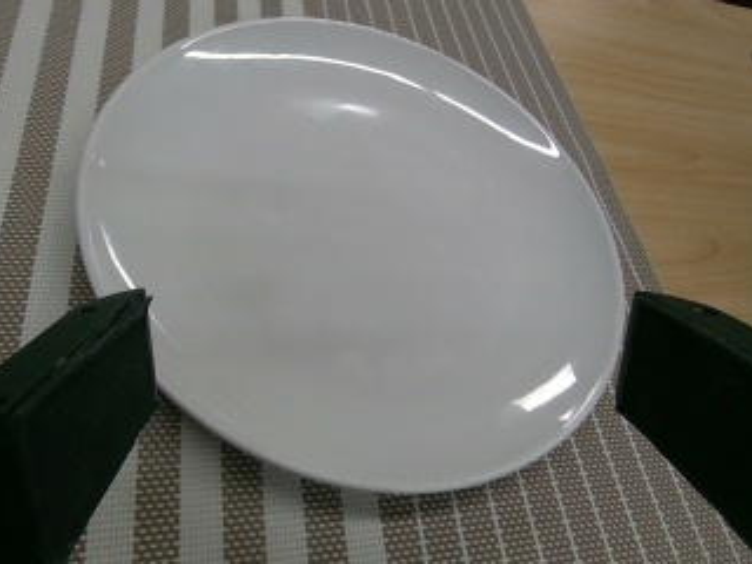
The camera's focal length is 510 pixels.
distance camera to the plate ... 0.20 metres
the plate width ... 0.19 metres
